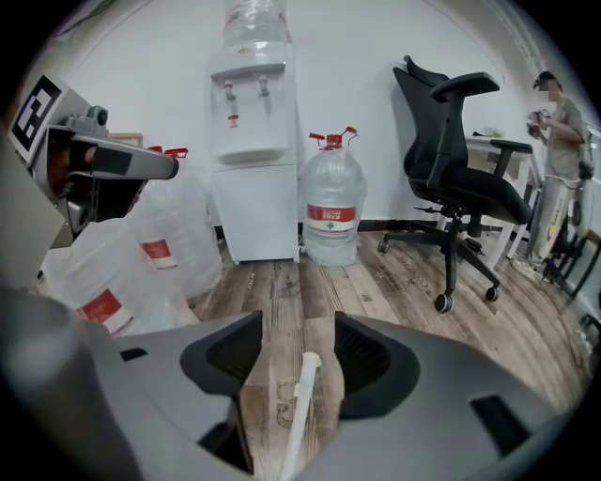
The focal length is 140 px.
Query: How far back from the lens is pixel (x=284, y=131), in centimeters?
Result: about 36.8 cm
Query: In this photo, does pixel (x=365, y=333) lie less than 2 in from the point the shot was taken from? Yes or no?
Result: no
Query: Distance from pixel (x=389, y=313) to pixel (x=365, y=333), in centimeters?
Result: about 43.3 cm
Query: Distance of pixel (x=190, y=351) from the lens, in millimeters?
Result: about 42 mm
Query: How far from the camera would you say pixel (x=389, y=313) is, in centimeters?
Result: about 37.6 cm
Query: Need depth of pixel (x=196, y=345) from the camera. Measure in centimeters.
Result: about 4.7 cm
